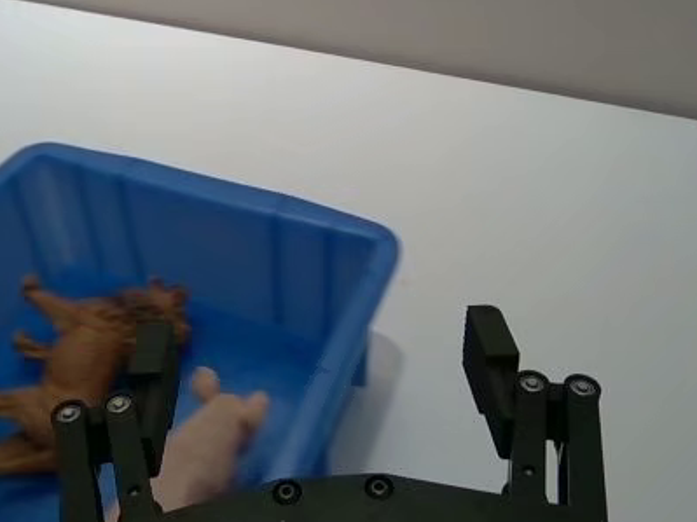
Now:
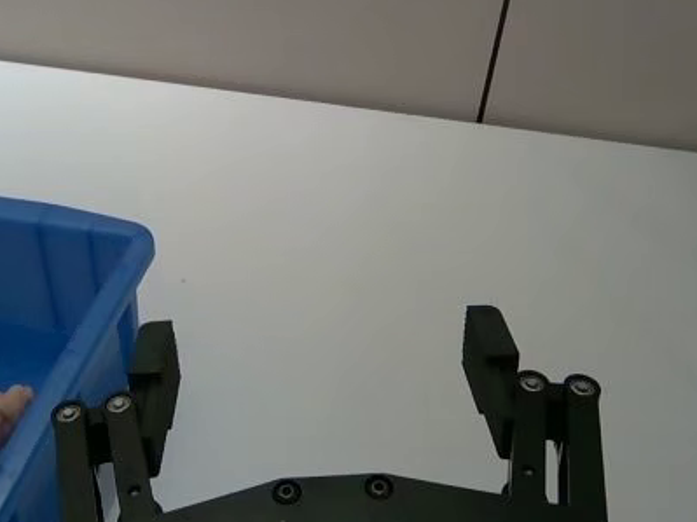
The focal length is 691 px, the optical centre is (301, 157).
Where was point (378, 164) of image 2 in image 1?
[613, 168]
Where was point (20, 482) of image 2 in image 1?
hidden
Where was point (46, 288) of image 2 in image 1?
[273, 283]
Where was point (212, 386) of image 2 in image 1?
[443, 407]
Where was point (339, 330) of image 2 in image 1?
[584, 359]
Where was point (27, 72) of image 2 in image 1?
[230, 47]
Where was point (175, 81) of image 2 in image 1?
[380, 62]
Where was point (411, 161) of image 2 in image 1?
[652, 166]
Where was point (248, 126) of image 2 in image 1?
[463, 115]
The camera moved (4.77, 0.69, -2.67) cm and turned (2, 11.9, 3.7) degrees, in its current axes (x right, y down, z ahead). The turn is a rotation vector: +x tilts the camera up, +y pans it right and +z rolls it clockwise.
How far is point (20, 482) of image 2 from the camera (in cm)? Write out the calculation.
Match in image 1: hidden, so can't triangulate
Estimated depth: about 20.1 cm
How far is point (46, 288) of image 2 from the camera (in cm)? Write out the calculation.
Match in image 1: (273, 283)
Lens distortion: small
With the camera's turn undone = (273, 283) rotated by (-2, -11.9, -3.7) degrees = (135, 319)
Shift in x = 135 - 46 = 89 px
Pixels from centre = 135 - 301 = -166 px
Depth = (focal length * move right - pixels from centre * move ahead) / shift = (691 * 4.77 - (-166) * (-2.67)) / 89 = (3296.07 - 443.22) / 89 = 2852.85 / 89 = 32.1 cm
